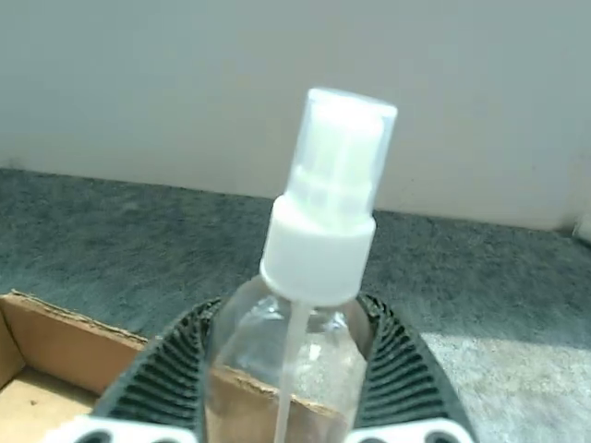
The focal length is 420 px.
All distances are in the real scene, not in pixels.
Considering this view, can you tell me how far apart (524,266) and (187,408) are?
25.8 cm

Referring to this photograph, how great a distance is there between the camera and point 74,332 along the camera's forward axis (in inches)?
6.21

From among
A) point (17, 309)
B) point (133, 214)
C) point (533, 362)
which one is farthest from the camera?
point (133, 214)

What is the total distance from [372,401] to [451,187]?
0.796 ft

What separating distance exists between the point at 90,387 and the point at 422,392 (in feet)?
0.47

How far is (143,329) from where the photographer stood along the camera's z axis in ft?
0.67

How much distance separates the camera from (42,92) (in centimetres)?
27.2

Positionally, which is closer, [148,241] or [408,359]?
[408,359]

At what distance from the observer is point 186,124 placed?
28.0 cm

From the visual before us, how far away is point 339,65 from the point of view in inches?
10.04

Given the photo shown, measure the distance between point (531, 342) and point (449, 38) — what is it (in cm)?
17.7

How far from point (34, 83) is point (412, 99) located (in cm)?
24.3

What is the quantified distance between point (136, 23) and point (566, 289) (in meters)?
0.31

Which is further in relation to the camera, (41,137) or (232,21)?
(41,137)

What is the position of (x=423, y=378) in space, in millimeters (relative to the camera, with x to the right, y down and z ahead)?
(25, 33, 88)

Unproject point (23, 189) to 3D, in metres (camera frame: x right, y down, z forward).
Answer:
(-0.192, -0.022, 0.284)

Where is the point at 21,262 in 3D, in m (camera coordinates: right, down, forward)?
(-0.157, 0.022, 0.230)

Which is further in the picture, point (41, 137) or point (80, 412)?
point (41, 137)

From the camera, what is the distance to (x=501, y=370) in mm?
207

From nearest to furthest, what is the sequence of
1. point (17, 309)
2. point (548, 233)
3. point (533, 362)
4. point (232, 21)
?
point (17, 309) < point (533, 362) < point (232, 21) < point (548, 233)

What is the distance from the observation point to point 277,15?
9.45 inches

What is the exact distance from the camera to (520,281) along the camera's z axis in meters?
0.27

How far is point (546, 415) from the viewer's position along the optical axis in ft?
0.62
